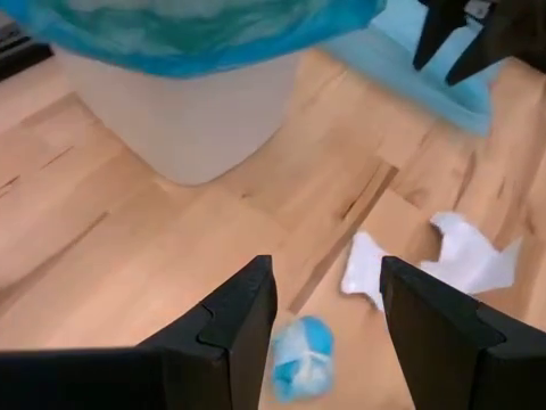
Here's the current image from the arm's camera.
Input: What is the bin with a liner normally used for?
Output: holding trash
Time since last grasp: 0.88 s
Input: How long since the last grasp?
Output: 0.88 s
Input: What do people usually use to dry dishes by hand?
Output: a dish towel
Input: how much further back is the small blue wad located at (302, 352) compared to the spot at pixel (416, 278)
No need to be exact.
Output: 17 cm.
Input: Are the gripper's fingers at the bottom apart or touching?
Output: apart
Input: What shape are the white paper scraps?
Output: irregular, with torn edges
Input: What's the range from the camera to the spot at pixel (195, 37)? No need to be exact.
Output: 20 cm.
